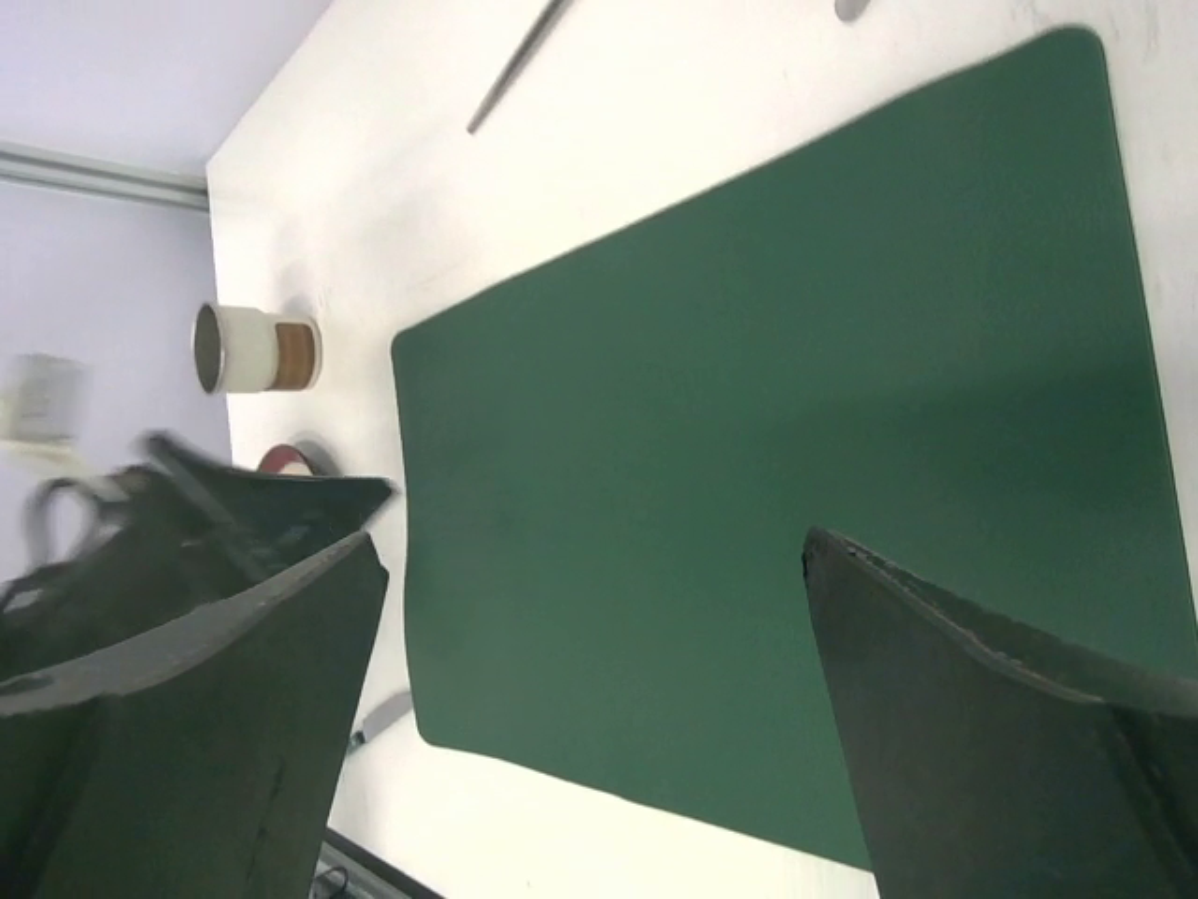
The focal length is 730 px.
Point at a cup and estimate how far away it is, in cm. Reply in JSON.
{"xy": [248, 351], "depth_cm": 57.9}
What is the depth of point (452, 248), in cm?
47.7
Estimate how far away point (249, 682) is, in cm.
9.3
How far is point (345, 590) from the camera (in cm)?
12.7
